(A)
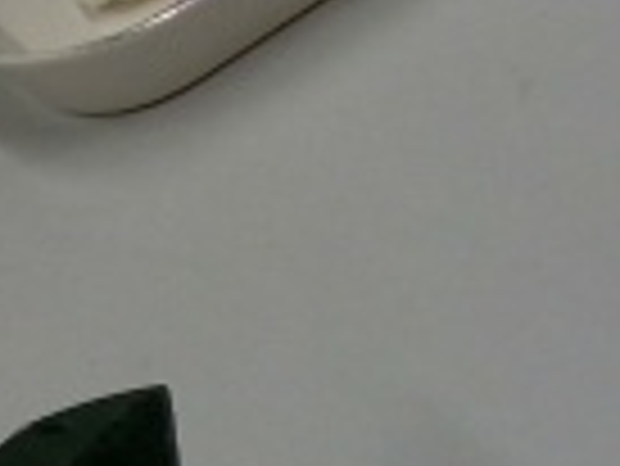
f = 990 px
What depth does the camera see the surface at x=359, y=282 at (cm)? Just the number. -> 15.3
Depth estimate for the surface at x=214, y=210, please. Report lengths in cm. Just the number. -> 17.5
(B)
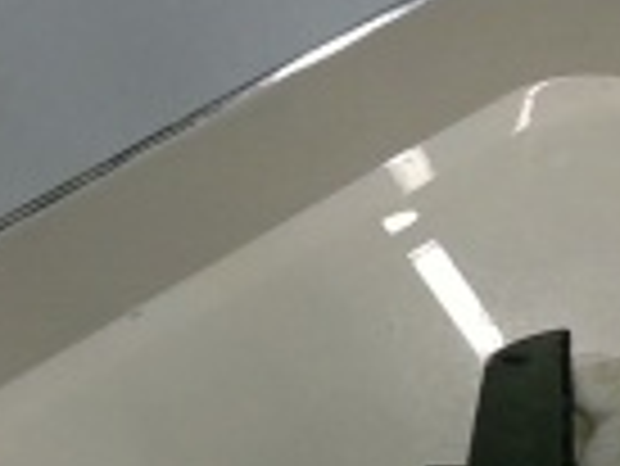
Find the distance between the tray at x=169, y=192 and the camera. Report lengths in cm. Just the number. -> 13.4
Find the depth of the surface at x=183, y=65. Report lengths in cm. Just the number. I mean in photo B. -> 16.5
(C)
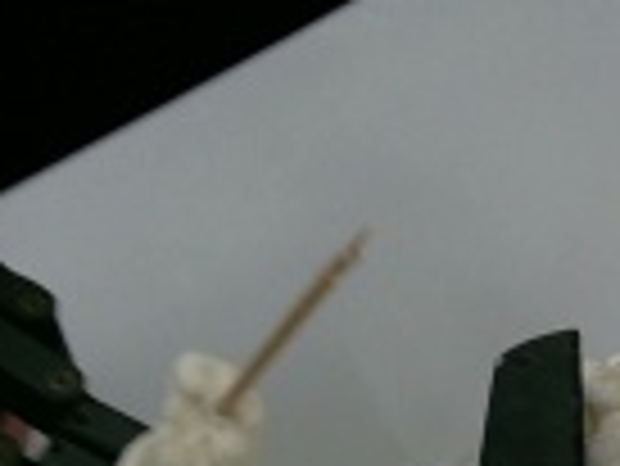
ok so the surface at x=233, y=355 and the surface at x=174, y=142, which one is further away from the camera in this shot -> surface at x=174, y=142
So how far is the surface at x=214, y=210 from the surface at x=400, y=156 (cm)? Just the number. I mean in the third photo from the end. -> 3.2
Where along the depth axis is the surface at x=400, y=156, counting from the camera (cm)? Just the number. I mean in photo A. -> 17.0
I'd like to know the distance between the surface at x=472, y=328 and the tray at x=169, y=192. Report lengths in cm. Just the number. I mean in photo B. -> 4.2
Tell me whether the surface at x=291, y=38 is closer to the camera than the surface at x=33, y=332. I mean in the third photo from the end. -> No.
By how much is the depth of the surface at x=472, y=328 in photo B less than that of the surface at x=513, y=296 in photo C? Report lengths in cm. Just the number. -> 18.4
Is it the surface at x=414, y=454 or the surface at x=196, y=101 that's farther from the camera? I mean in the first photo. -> surface at x=196, y=101
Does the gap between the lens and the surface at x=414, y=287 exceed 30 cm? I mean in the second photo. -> No.
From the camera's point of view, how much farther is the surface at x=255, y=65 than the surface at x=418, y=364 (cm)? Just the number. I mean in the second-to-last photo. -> 3.8
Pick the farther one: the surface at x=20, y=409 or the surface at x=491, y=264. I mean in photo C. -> surface at x=491, y=264
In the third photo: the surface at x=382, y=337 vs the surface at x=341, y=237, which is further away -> surface at x=341, y=237
